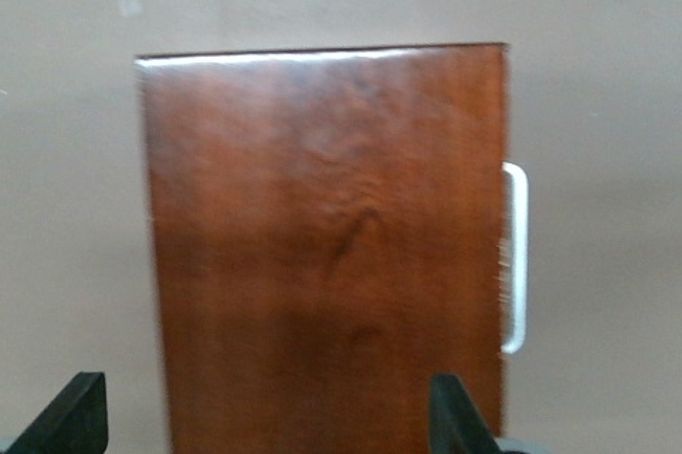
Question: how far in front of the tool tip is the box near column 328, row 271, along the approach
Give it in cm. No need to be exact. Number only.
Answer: 23

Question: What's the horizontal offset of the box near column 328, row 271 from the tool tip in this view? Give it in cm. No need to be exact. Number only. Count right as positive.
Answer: 3

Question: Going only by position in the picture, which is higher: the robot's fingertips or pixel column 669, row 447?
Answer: the robot's fingertips

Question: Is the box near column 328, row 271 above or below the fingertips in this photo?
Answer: above

